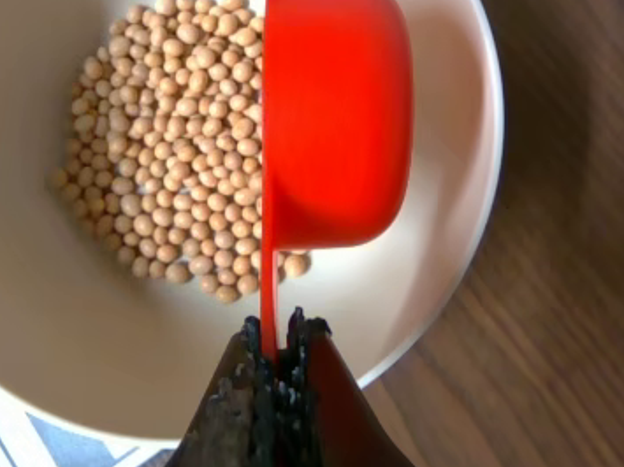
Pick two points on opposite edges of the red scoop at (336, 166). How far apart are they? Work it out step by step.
Real size: about 2.8 cm
Edges: (263, 165), (406, 167)
Apparent size = sqrt((406 - 263)^2 + (167 - 165)^2) = 143 px
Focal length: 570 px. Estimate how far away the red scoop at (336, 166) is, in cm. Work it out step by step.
Depth = focal length * real size / apparent size = 570 * 2.8 / 143 = 11.2 cm
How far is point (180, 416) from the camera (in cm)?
14.6
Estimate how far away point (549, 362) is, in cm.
22.7
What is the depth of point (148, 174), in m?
0.208
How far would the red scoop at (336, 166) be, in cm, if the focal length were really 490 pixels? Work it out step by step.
Depth = focal length * real size / apparent size = 490 * 2.8 / 143 = 9.6 cm
